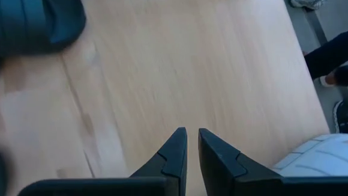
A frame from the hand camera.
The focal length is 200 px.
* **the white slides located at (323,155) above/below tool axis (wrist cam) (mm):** down: 39
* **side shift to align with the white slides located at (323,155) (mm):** right: 107
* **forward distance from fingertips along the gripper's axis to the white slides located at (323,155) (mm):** 37
